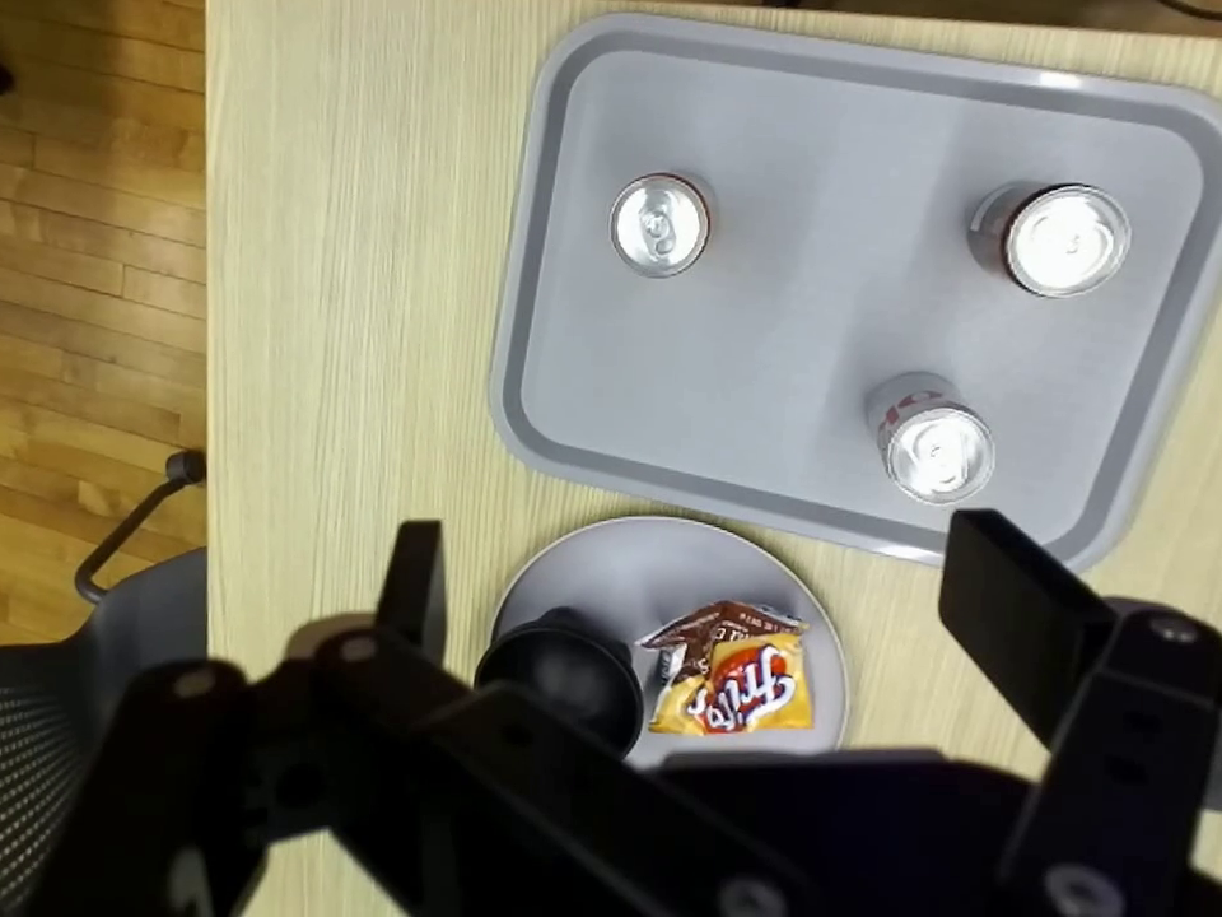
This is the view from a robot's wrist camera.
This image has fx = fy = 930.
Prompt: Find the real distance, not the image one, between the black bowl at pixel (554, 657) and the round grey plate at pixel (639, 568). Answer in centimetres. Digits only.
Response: 9.4

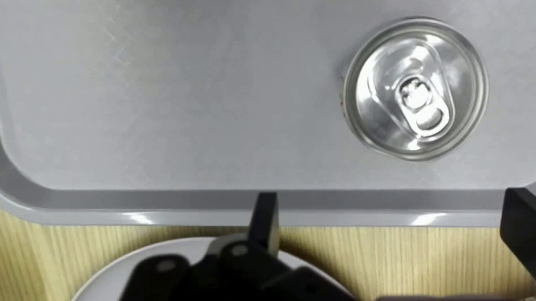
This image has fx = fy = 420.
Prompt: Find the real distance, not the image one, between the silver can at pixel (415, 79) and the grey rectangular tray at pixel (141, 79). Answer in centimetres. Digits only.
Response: 18.7

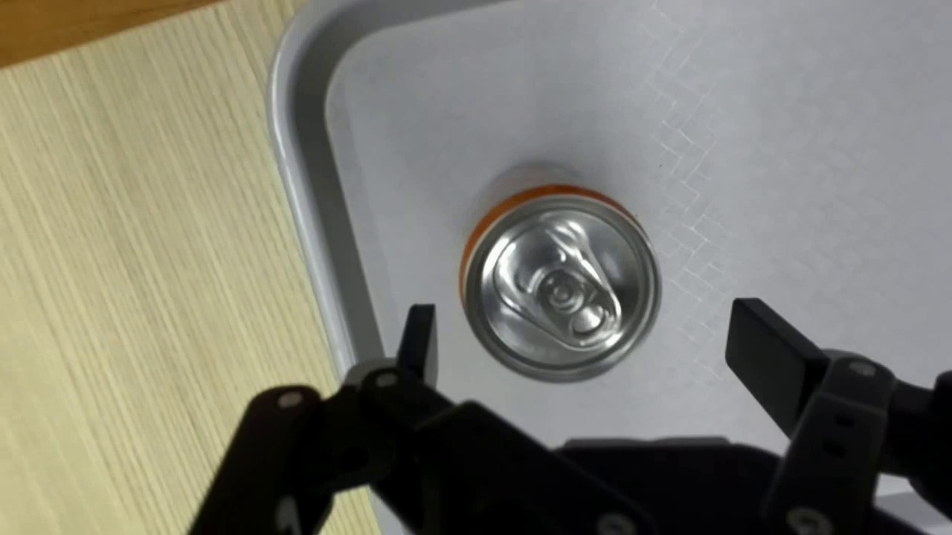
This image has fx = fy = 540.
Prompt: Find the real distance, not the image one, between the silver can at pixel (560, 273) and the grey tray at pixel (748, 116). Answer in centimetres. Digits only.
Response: 14.4

